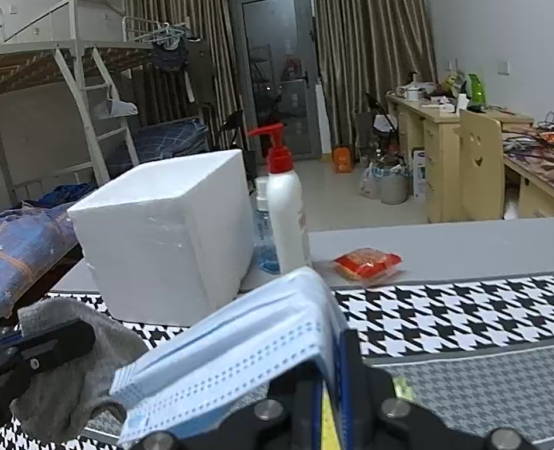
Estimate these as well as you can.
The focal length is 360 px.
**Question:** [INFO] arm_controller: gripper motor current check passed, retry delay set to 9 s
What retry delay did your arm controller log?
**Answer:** 9 s

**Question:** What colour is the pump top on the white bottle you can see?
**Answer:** red

**Question:** i need the depth for point [450, 28]
**Answer:** 255 cm

**Question:** Looking at this photo, what's the depth of point [478, 85]?
**Answer:** 212 cm

**Question:** In this photo, does the blue face mask located at [236, 357] lie less than 6.5 cm from the point the shot was taken from?
**Answer:** Nope

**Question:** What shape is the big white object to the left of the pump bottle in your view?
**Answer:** It is a block shape, like a cube with flat sides.

**Question:** From the camera's point of view, how much farther is point [180, 138] than point [51, 142]?
**Answer:** 74 cm

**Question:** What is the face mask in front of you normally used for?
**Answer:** covering the nose and mouth

